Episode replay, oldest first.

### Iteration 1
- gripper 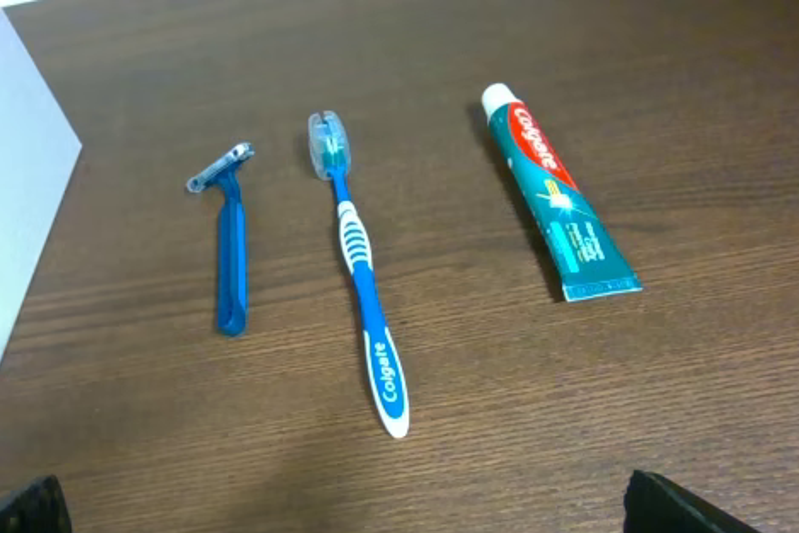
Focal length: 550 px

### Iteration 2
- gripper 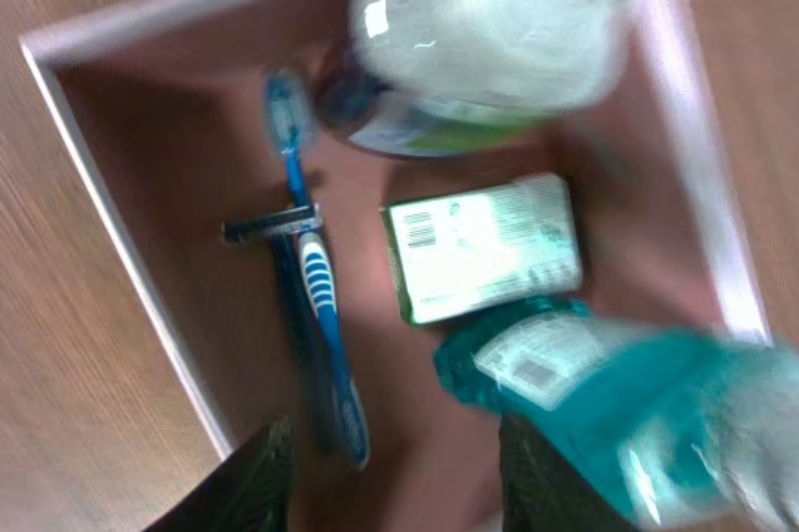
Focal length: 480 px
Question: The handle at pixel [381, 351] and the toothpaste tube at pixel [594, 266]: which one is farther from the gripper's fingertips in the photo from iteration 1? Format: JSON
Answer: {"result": "toothpaste tube"}

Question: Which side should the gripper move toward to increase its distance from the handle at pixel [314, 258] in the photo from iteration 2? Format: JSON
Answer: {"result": "right"}

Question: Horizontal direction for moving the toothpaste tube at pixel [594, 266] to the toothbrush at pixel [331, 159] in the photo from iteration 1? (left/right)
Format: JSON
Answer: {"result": "left"}

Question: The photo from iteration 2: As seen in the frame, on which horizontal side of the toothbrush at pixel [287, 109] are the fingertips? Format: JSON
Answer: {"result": "right"}

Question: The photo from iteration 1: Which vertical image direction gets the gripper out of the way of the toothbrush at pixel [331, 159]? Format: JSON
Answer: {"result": "down"}

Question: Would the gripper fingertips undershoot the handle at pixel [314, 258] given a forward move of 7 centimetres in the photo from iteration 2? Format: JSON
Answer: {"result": true}

